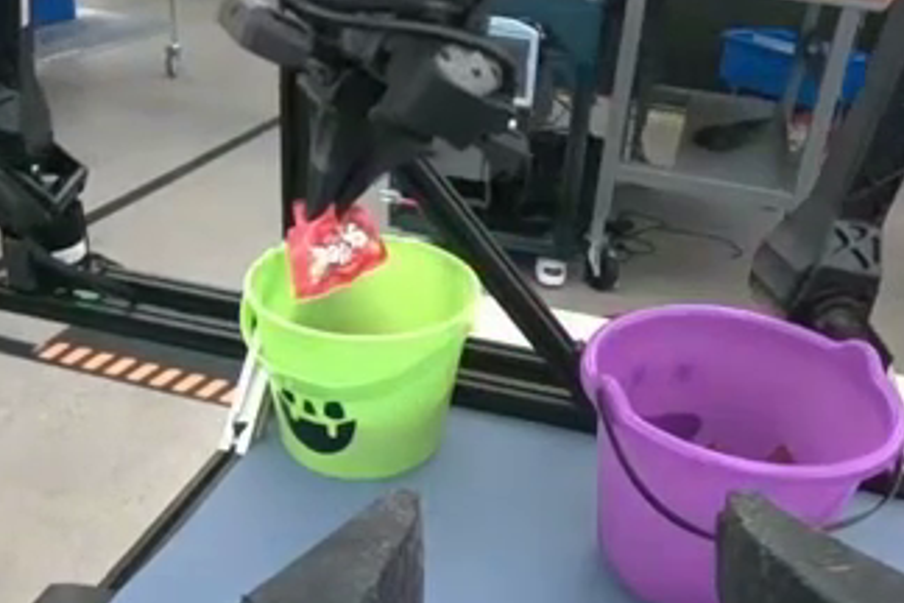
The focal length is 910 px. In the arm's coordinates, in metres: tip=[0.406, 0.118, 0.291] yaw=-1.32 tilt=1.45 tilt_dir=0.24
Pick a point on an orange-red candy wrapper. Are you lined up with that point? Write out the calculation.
Orange-red candy wrapper: at (333, 244)
Spot straight below the gripper: below the image
Offset right in the image ≈ -0.096 m
Offset up in the image ≈ 0.411 m
Image right, in the arm's axes = (cos(yaw), sin(yaw)) = (cos(-1.32), sin(-1.32)) = (0.248, -0.969)
Image up, in the arm's axes = (-sin(yaw), cos(yaw)) = (0.969, 0.248)
Move = offset right × image right + offset up × image up = -0.096 × (0.248, -0.969) + 0.411 × (0.969, 0.248) = (0.374, 0.195) m
Goal = tip + move = (0.406, 0.118) + (0.374, 0.195) = (0.780, 0.313) m
Distance to move = √(0.374² + 0.195²) = 0.422 m
Lined up (within 0.02 m)? 0.422 ≥ 0.02, so no
